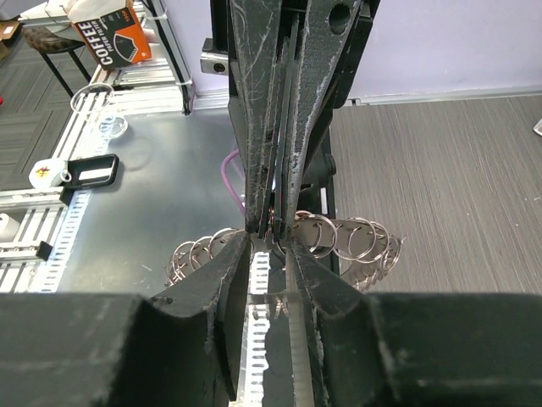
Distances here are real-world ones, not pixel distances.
| distance from pixel (345, 153) to pixel (243, 276) | 55 centimeters |
| pixel (313, 275) camera distance | 9 centimeters |
| estimated depth of pixel (197, 186) | 64 centimeters |
| camera-to-pixel (345, 153) distance | 64 centimeters |
| estimated depth of pixel (99, 248) | 59 centimeters |
| straight-line distance pixel (201, 388) to pixel (472, 237) | 56 centimeters |
| nearer to lens (pixel (201, 388) / pixel (472, 237)) | pixel (201, 388) |
| viewer distance to pixel (243, 276) | 12 centimeters |
